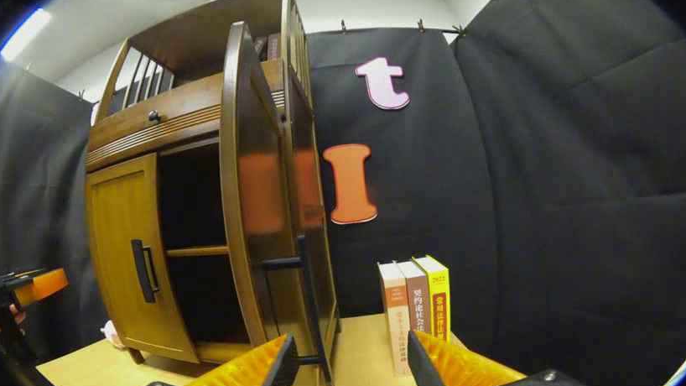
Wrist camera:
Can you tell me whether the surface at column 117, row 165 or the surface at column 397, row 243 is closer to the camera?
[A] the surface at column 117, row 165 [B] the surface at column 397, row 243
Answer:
A
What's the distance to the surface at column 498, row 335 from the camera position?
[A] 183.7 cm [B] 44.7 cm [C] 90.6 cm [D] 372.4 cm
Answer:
C
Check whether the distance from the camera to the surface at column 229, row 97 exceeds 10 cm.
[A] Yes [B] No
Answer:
A
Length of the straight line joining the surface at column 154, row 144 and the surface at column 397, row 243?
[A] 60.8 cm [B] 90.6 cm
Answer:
B
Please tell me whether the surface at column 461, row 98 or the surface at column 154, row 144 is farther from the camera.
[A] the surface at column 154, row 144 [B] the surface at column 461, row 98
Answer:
B
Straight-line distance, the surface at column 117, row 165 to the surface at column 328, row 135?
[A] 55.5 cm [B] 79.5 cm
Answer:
B
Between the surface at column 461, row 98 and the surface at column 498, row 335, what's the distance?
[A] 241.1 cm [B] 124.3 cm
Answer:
B
